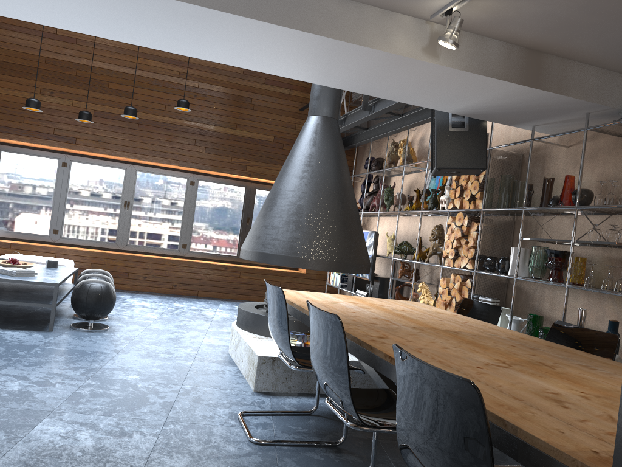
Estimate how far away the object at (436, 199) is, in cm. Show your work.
Edge pixels: (440, 186), (434, 209)
True size ≈ 26.2 cm
Apparent size = √((440 - 434)² + (209 - 186)²) = 24 px
Focal length ≈ 540 px
Distance from the camera = focal length · true size / apparent size = 540 · 26.2 / 24 = 589.5 cm
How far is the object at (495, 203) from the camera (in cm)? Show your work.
Edge pixels: (476, 202), (509, 202)
True size ≈ 30.7 cm
Apparent size = 509 - 476 = 33 px
Distance from the camera = focal length · true size / apparent size = 540 · 30.7 / 33 = 502.4 cm
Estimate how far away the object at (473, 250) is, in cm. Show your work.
Edge pixels: (463, 249), (502, 250)
True size ≈ 36.5 cm
Apparent size = √((502 - 463)² + (250 - 249)²) = 39 px
Distance from the camera = focal length · true size / apparent size = 540 · 36.5 / 39 = 505.4 cm
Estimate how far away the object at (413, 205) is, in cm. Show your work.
Edge pixels: (404, 209), (420, 209)
True size ≈ 20.4 cm
Apparent size = 420 - 404 = 16 px
Distance from the camera = focal length · true size / apparent size = 540 · 20.4 / 16 = 688.5 cm
